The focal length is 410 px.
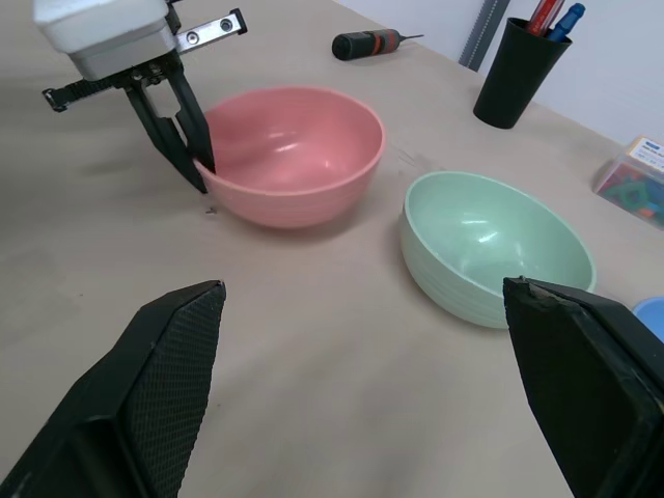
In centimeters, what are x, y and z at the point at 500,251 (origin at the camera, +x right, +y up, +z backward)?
(13.7, -0.2, -32.2)

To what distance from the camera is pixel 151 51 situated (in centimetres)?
20.2

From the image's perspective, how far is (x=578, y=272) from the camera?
0.269m

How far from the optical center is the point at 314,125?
1.144ft

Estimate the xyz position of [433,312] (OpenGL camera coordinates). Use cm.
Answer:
(7.2, -4.3, -27.7)

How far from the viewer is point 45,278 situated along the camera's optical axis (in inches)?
9.27

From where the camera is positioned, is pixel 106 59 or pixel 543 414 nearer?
pixel 543 414

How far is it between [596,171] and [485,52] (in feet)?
1.271

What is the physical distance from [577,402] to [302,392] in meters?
0.166

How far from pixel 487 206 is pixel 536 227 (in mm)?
40

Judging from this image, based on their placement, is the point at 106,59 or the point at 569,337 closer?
the point at 569,337

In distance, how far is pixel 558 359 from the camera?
0.244 ft

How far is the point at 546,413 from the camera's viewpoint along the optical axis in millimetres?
79

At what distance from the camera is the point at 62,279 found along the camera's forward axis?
0.238 m

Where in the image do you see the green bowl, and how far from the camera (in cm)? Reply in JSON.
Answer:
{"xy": [487, 243], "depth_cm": 32.0}

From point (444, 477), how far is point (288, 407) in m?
0.083

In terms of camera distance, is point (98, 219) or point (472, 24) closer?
point (98, 219)

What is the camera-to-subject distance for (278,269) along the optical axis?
27.4 cm
